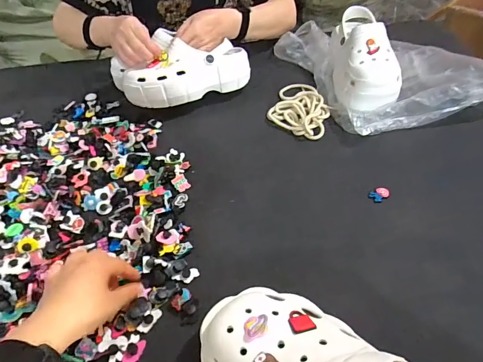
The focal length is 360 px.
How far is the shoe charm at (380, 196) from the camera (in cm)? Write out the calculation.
Endpoints: (368, 194), (390, 194)
Actual size ≈ 3.3 cm
Size in pixels = 390 - 368 = 22 px
Depth = focal length * actual size / size in pixels = 360 * 3.3 / 22 = 54.0 cm
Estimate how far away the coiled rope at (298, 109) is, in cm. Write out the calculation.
Endpoints: (271, 107), (323, 135)
Actual size ≈ 11.2 cm
Size in pixels = sqrt((323 - 271)^2 + (135 - 107)^2) = 59 px
Depth = focal length * actual size / size in pixels = 360 * 11.2 / 59 = 68.3 cm
